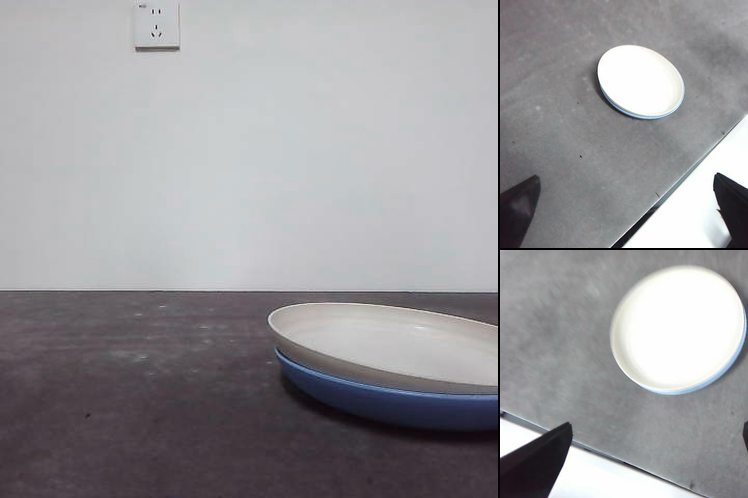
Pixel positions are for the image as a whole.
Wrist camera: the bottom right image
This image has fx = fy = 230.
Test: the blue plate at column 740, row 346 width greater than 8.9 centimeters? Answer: yes
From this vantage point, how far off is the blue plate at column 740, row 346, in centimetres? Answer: 31.1 centimeters
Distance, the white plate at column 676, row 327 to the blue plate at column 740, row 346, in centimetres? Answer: 10.9 centimeters
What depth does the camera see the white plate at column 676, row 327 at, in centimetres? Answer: 37.6 centimeters
